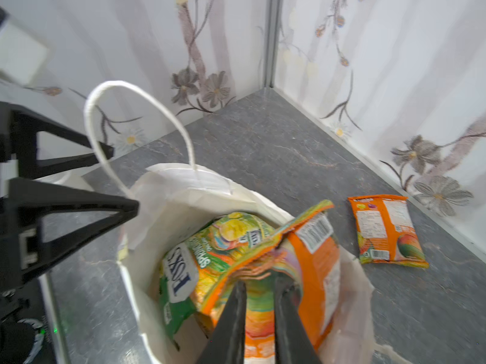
Hey, how wide's the orange snack packet at (385, 231)? Give it in cm. Round it.
12 cm
Depth to the orange snack packet at (385, 231), please. Give it in cm. Round it.
43 cm
